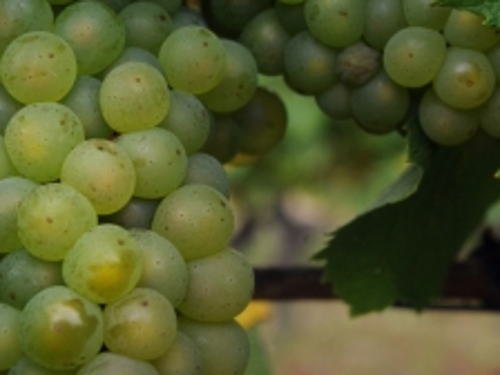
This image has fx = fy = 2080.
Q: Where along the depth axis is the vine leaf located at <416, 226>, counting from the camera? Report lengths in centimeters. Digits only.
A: 42
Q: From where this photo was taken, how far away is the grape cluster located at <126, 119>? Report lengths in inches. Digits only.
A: 14
